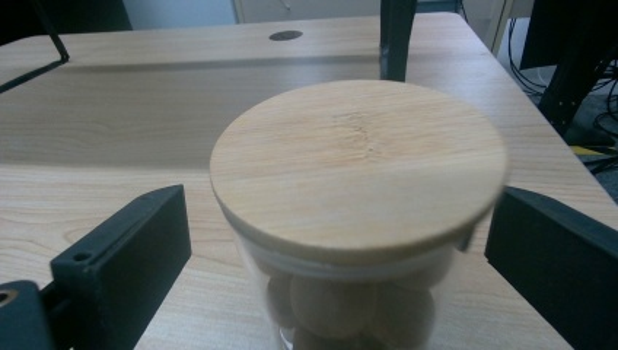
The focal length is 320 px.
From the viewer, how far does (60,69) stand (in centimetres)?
44.1

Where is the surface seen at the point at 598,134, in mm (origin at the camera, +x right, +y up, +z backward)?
(1153, 159, -1252)

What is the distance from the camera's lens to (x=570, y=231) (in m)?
0.07

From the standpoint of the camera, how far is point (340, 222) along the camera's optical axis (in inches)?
2.87

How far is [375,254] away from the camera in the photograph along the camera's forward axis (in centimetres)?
6.7

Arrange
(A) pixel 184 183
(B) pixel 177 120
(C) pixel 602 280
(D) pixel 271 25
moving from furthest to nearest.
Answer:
1. (D) pixel 271 25
2. (B) pixel 177 120
3. (A) pixel 184 183
4. (C) pixel 602 280

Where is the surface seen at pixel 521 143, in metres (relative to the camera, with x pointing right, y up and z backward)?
(0.156, 0.023, -0.230)

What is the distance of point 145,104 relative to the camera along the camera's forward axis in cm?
32.7

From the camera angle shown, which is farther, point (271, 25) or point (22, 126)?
point (271, 25)

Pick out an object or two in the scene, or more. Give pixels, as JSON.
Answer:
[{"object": "glass jar", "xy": [350, 290]}, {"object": "wooden lid", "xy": [356, 165]}]

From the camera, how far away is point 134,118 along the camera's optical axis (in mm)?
304

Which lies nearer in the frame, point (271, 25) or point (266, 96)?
point (266, 96)

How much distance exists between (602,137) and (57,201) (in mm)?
1682

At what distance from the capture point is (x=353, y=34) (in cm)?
46.7

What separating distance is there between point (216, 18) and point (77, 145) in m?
1.54

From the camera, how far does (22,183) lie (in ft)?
0.78

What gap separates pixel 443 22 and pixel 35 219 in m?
0.55

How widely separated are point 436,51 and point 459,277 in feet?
1.05
